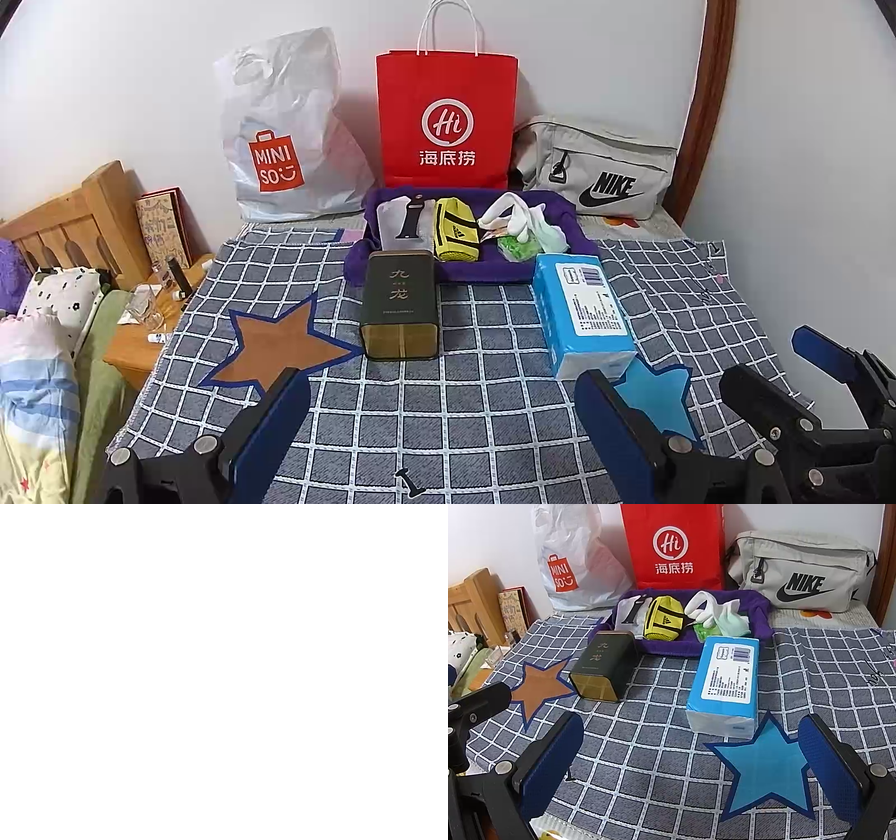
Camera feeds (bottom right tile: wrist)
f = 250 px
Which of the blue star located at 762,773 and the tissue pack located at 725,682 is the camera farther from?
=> the tissue pack
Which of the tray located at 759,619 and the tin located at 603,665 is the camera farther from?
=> the tray
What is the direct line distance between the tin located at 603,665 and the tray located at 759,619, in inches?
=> 12.4 inches
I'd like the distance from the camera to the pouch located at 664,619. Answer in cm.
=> 52.5 centimeters
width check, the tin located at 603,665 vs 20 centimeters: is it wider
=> no
